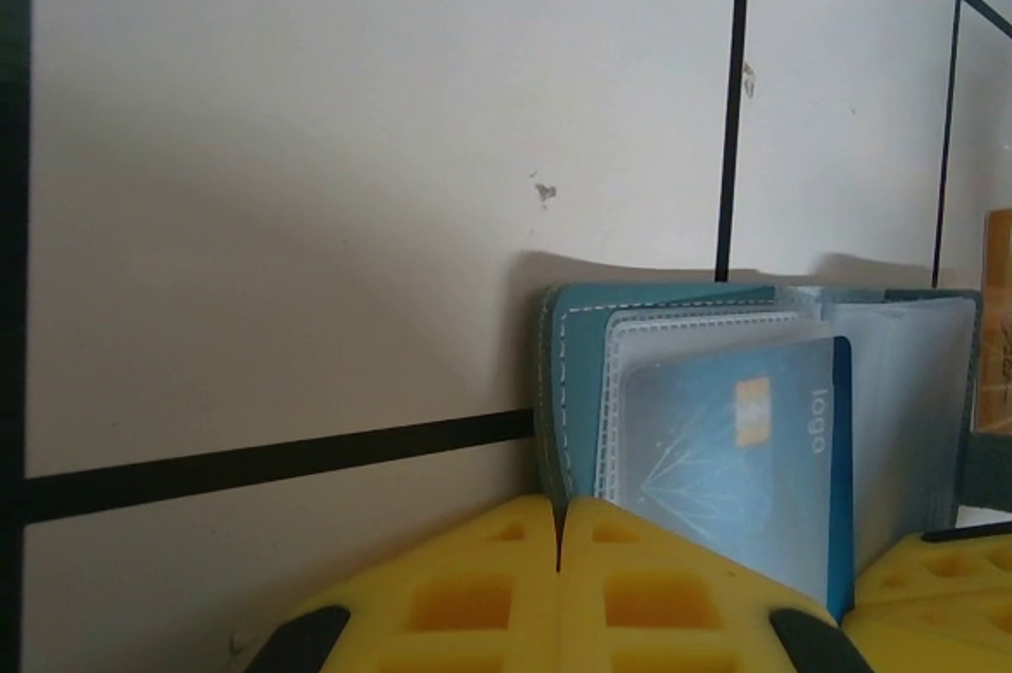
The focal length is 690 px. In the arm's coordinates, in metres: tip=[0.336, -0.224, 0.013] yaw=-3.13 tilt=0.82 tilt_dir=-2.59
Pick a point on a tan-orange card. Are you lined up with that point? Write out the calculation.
Tan-orange card: at (1007, 320)
Going straight down, the gripper lands at: (539, 524)
Error right in the image: about 0.206 m
Error up in the image: about 0.013 m
Image right, in the arm's axes = (cos(yaw), sin(yaw)) = (cos(-3.13), sin(-3.13)) = (-1.000, -0.012)
Image up, in the arm's axes = (-sin(yaw), cos(yaw)) = (0.012, -1.000)
Move = error right * image right + error up * image up = 0.206 * (-1.000, -0.012) + 0.013 * (0.012, -1.000) = (-0.206, -0.015) m
Goal = tip + move = (0.336, -0.224) + (-0.206, -0.015) = (0.130, -0.239) m
Length of the move = sqrt((-0.206)^2 + (-0.015)^2) = 0.207 m
Lined up (within 0.02 m)? 0.207 >= 0.02, so no
